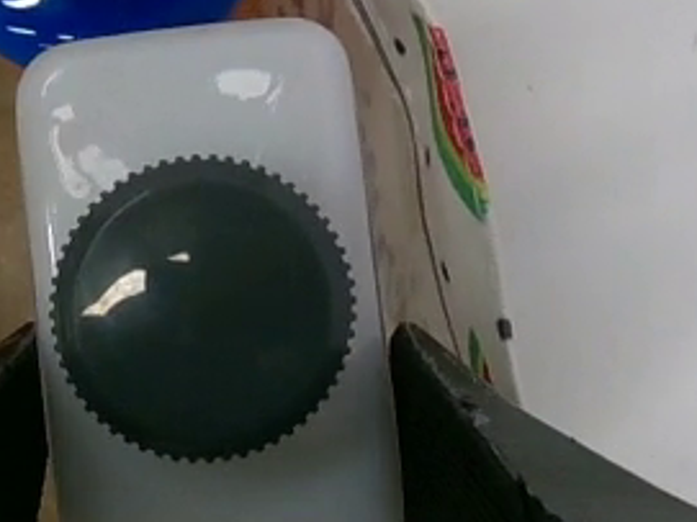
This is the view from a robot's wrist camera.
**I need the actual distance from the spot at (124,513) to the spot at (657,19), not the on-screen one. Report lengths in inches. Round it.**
10

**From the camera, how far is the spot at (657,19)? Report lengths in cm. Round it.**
32

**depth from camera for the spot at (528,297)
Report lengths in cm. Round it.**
31

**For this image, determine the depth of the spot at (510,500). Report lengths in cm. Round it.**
9

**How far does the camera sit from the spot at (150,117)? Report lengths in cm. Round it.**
13

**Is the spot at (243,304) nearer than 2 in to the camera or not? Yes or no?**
No

